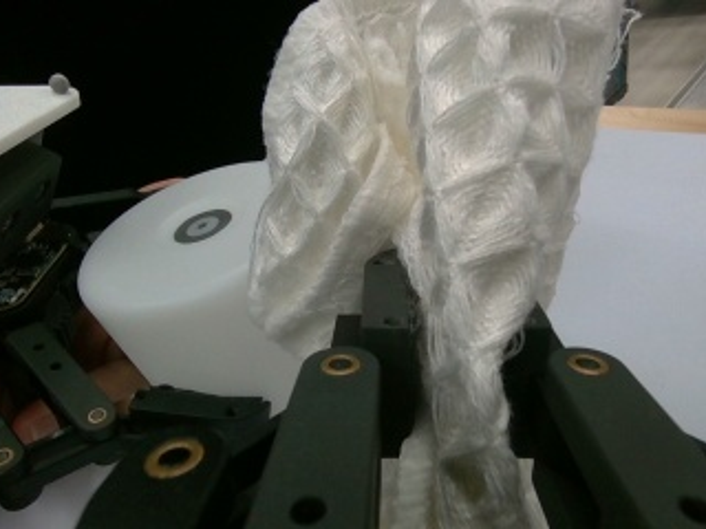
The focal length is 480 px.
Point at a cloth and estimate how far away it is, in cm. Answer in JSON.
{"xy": [448, 199], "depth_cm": 7.7}
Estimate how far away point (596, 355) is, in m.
0.07
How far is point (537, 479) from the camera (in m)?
0.08
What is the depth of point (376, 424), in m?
0.06
